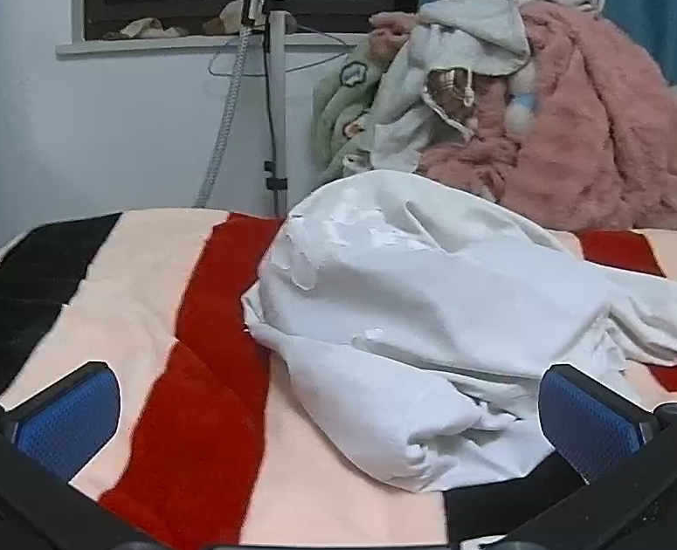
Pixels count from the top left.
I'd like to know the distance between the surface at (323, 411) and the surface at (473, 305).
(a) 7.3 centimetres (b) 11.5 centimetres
(b)
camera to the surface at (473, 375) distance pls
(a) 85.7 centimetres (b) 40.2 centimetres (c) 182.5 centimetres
(b)
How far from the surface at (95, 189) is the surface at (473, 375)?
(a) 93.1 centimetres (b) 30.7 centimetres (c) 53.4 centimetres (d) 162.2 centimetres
(d)
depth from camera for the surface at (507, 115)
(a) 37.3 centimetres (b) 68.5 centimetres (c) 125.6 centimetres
(c)
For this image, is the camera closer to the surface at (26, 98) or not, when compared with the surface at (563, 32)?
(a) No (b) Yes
(a)
